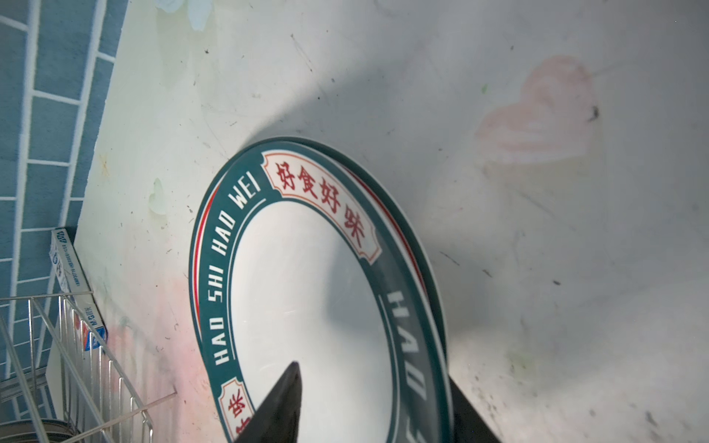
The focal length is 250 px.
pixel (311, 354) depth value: 13.8 cm
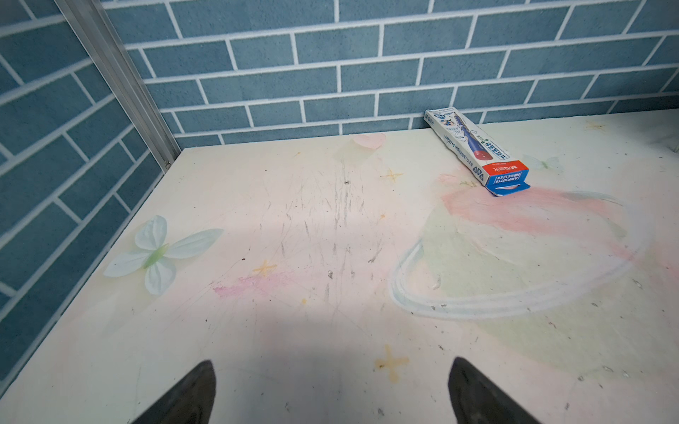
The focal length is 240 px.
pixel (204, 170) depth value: 35.9 cm
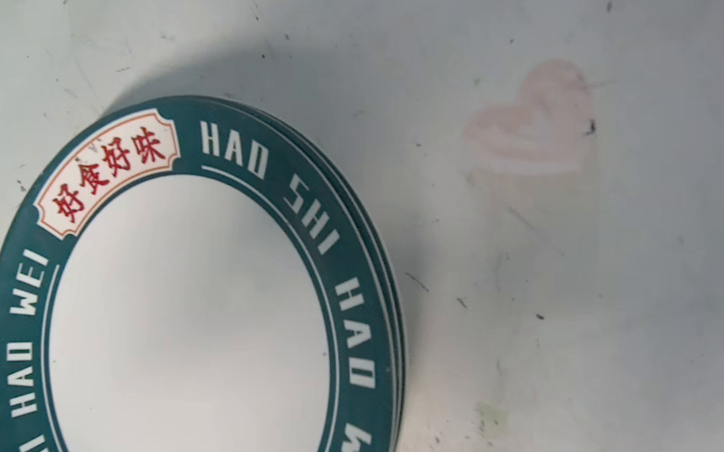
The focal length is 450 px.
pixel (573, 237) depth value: 14.9 cm
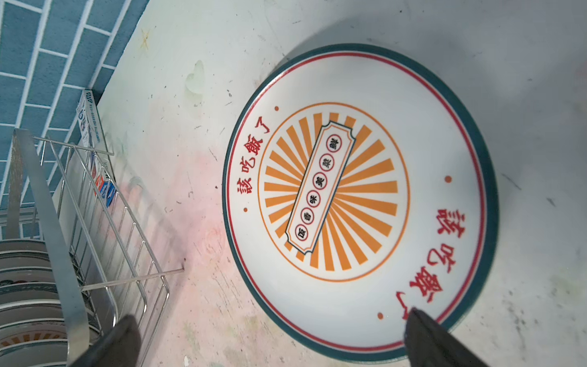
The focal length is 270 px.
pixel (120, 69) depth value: 38.6 cm
